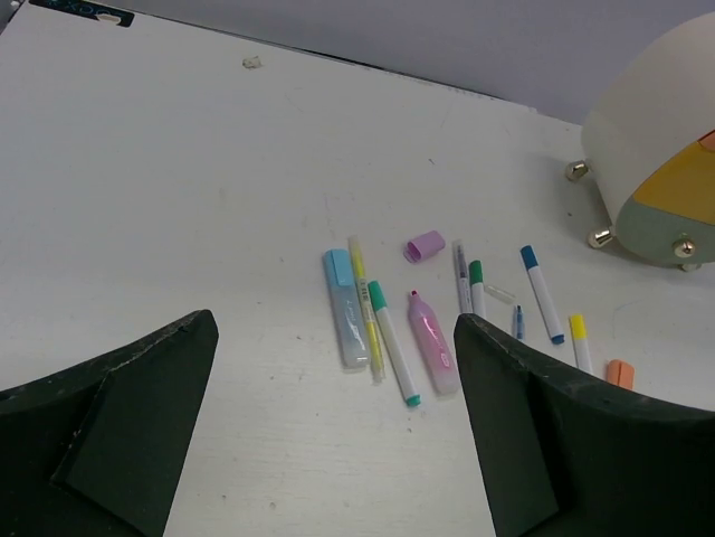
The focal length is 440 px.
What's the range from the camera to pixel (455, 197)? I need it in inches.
Roughly 21.4 inches from the viewpoint.

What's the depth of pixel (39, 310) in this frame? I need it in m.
0.335 metres from the camera.

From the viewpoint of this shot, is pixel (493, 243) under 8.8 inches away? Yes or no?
No

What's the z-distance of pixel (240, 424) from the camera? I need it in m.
I'd estimate 0.333 metres.

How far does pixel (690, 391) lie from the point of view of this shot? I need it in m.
Roughly 0.483 metres.

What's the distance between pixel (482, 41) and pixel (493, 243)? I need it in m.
Somewhere around 0.341 metres.

